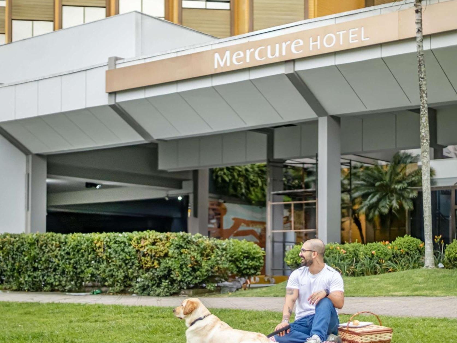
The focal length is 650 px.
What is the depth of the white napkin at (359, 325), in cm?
734.0
